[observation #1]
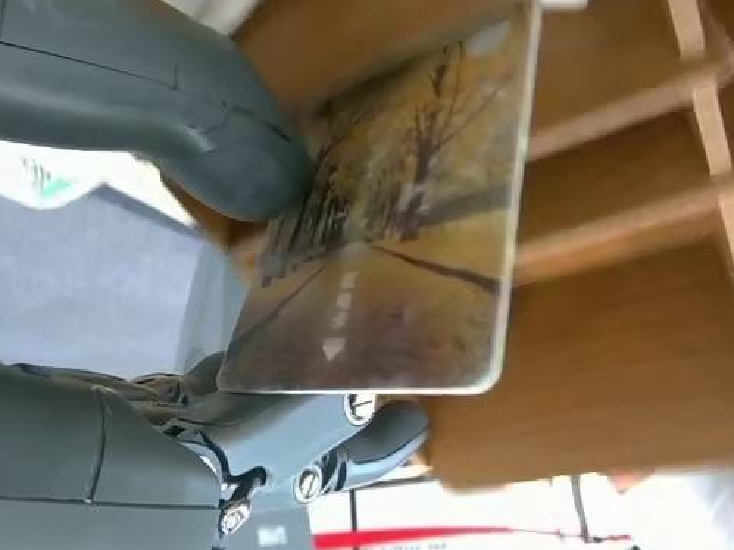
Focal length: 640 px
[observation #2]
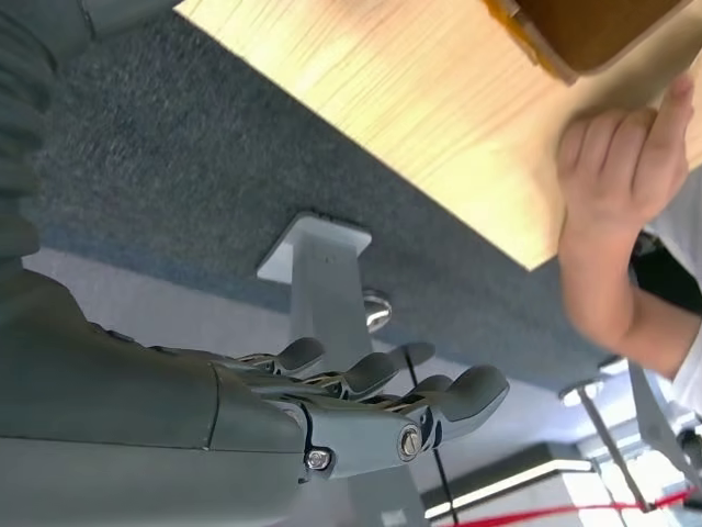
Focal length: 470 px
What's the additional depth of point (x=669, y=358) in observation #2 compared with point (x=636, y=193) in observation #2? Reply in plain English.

Close to 19.3 cm.

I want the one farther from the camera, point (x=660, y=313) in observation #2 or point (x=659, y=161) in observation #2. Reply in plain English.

Looks like point (x=660, y=313) in observation #2.

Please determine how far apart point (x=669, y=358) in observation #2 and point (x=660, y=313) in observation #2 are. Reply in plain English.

5.2 cm or so.

